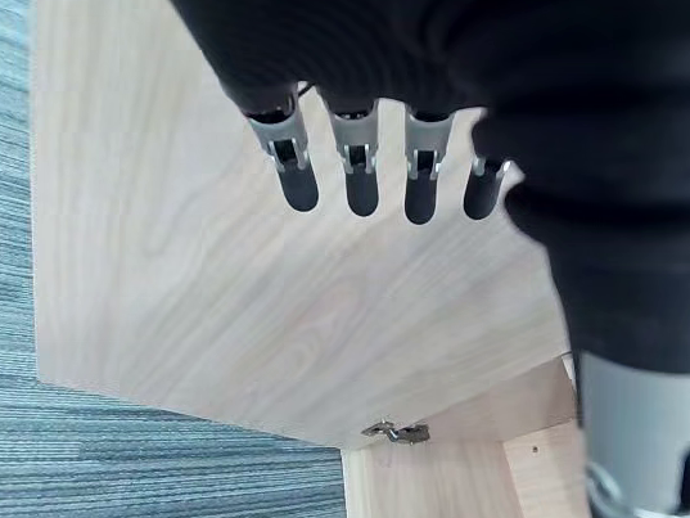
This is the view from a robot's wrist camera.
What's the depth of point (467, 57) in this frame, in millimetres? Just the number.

54

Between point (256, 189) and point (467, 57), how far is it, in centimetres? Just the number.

17.5

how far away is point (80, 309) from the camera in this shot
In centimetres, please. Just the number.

30.6

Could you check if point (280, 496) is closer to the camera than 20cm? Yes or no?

no

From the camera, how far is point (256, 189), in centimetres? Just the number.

21.8

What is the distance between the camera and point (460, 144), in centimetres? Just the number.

18.9

